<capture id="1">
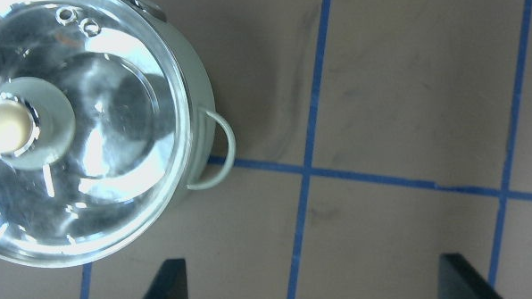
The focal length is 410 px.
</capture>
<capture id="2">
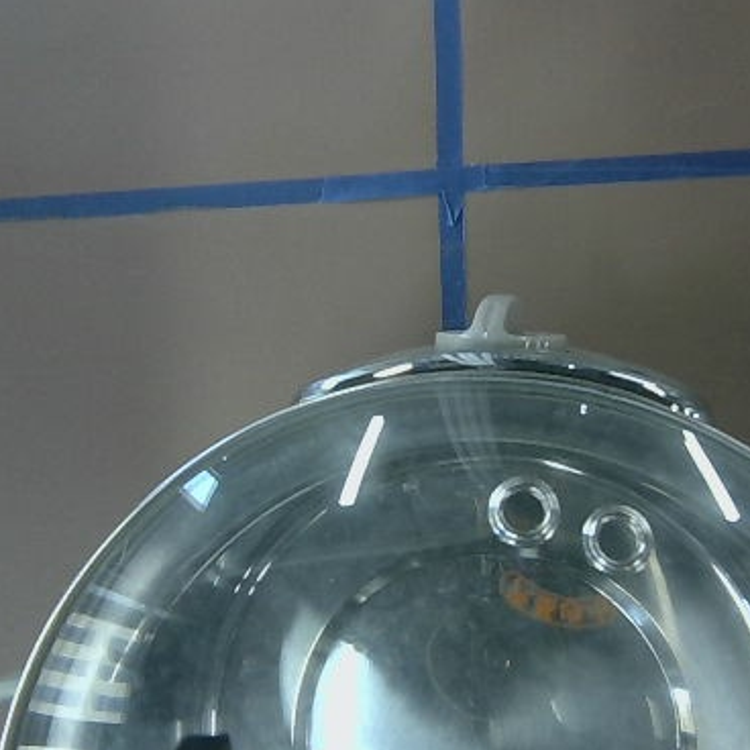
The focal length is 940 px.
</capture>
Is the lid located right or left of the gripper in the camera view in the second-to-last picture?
left
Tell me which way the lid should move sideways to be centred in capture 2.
left
